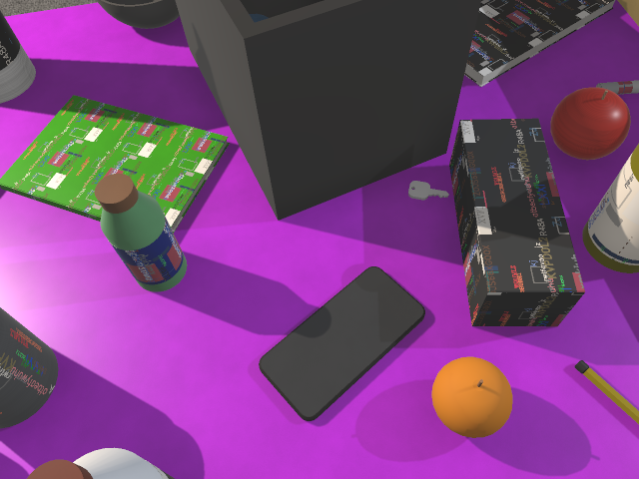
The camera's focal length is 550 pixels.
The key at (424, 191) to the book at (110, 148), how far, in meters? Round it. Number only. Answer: 0.35
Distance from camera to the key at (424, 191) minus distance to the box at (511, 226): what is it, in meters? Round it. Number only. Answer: 0.10
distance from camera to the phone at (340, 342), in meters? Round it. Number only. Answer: 0.48
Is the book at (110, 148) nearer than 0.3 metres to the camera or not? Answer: no
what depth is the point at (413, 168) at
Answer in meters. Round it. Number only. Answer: 0.59
